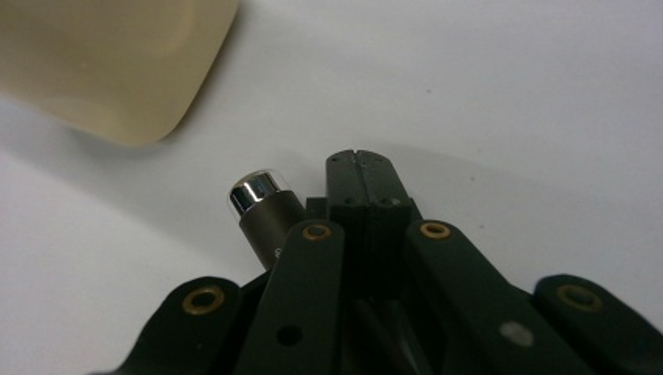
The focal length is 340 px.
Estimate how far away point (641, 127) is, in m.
0.099
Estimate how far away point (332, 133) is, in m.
0.121
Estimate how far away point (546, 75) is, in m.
0.110
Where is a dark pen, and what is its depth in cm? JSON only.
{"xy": [266, 213], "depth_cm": 9.2}
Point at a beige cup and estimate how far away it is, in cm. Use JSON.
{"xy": [110, 63], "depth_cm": 9.4}
